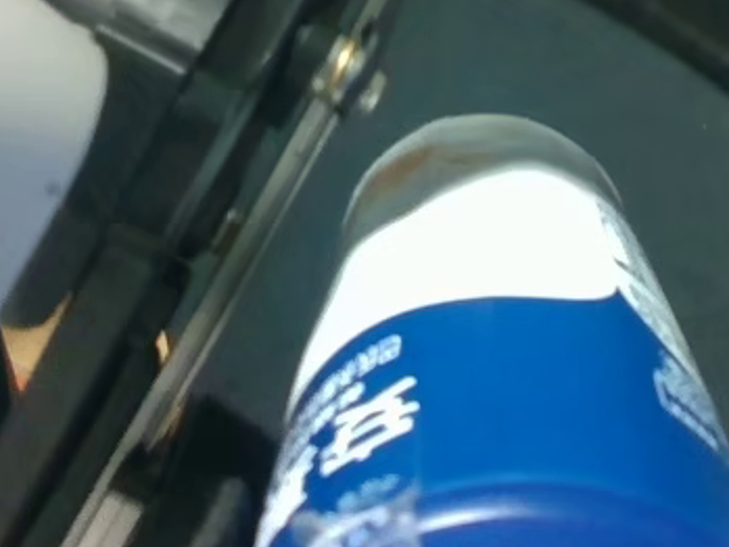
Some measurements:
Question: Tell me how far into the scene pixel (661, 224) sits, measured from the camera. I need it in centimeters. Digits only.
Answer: 44.9

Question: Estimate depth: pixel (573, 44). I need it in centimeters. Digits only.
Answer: 48.3

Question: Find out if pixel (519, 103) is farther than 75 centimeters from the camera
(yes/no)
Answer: No.

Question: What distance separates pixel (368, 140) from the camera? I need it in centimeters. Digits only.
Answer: 52.0

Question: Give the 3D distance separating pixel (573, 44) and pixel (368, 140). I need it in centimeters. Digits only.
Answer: 9.4

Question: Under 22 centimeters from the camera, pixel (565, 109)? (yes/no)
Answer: No.

